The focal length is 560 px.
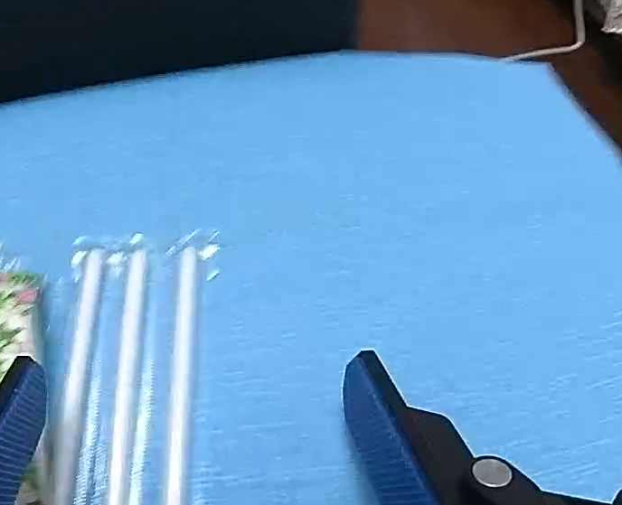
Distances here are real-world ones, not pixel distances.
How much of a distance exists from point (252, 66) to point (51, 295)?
12.2cm

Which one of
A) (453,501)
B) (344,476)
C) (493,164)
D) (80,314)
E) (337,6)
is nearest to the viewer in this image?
(453,501)

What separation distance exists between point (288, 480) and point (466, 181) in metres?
0.111

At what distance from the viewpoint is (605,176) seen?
18.6 cm

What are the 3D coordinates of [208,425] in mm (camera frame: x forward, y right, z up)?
(130, -24, -42)

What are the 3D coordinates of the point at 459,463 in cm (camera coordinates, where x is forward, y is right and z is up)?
(8.6, 2.6, -3.5)

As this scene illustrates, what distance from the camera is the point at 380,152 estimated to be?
0.187 meters

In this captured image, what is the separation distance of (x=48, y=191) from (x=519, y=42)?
2.752 ft

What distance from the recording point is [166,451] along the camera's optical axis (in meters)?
0.125

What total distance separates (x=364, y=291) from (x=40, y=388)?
0.089 metres

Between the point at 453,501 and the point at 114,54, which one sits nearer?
the point at 453,501

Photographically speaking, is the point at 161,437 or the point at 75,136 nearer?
the point at 161,437

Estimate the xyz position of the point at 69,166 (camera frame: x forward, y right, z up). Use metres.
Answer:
(0.181, -0.084, 0.030)

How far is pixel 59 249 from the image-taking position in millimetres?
159

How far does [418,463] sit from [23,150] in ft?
0.576

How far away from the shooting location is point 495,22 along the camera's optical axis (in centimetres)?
85.3

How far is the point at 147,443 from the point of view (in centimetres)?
12.6

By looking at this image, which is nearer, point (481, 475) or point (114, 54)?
point (481, 475)

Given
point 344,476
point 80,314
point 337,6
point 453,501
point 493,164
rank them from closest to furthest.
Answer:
point 453,501 → point 344,476 → point 80,314 → point 493,164 → point 337,6

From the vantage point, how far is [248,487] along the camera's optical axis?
0.398 feet

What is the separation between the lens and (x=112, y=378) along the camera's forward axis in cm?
13.6

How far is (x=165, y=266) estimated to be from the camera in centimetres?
15.7

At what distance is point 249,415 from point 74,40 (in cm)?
15.9
